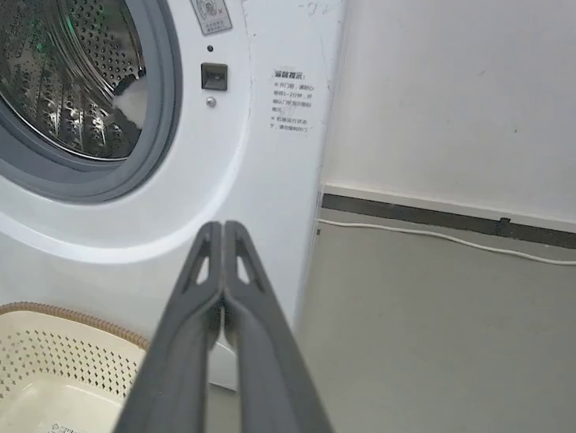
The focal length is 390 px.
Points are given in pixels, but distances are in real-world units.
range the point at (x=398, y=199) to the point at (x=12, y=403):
34 inches.
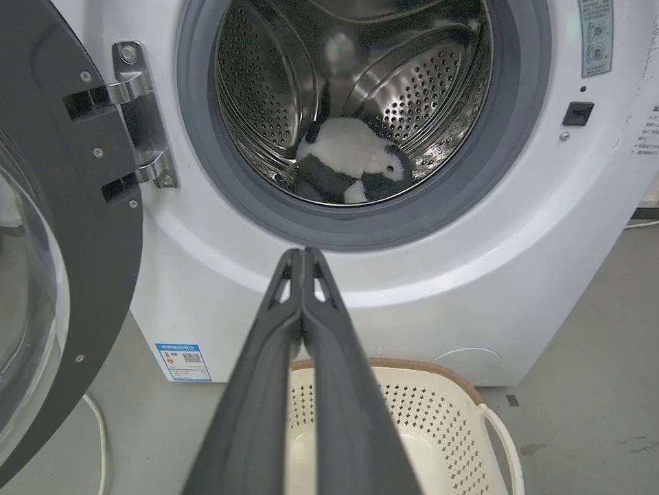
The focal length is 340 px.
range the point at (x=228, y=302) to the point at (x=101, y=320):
6 inches.
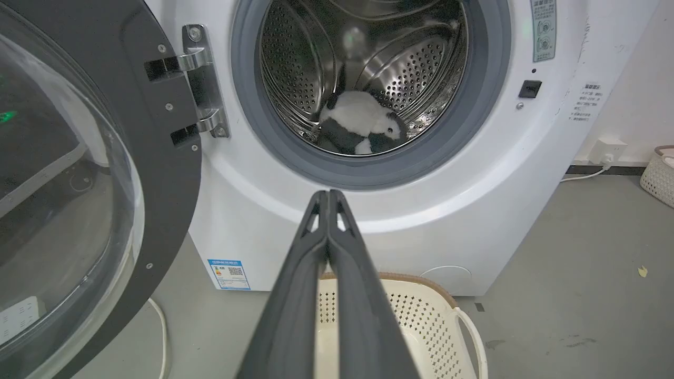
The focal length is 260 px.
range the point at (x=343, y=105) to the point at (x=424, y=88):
9 inches.
